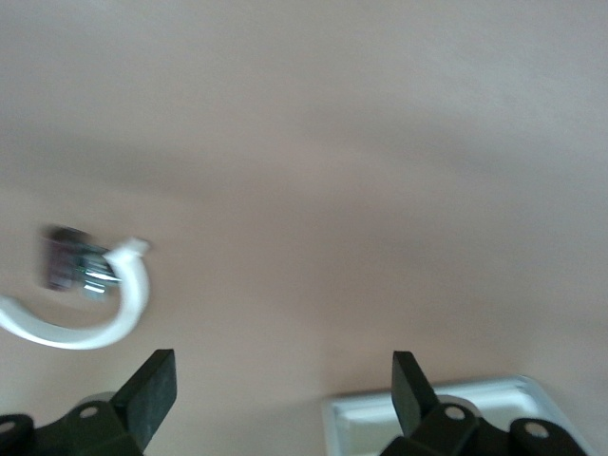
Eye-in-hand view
Prompt: Is the red button near (x=66, y=259) positioned less than 16 inches from the arm's fingertips? Yes or no?
Response: Yes

